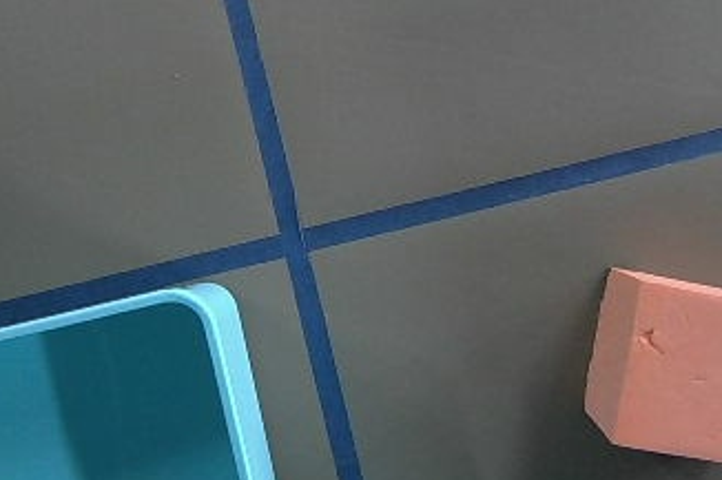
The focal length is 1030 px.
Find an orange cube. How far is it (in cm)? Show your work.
Location: (694, 370)
Edge pixels: (679, 453), (709, 285)
Span in pixels = √((709 − 679)² + (453 − 285)²) = 171 px
Real span ≈ 6.1 cm
Depth = focal length × real span / span in pixels = 1030 × 6.1 / 171 = 36.7 cm
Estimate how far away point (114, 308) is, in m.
0.32
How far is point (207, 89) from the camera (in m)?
0.43
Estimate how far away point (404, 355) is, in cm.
42.7
